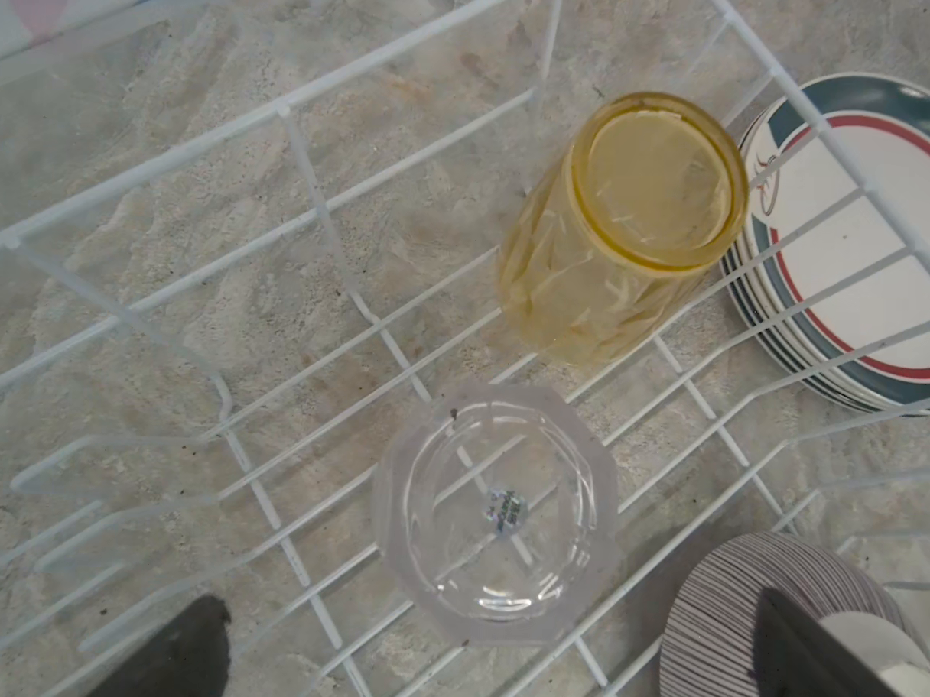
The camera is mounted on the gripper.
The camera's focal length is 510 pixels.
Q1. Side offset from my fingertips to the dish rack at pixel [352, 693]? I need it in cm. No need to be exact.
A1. 5 cm left.

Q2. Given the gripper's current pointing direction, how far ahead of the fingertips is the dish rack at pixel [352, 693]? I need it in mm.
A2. 72 mm.

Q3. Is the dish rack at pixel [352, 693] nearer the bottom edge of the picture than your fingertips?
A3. Yes.

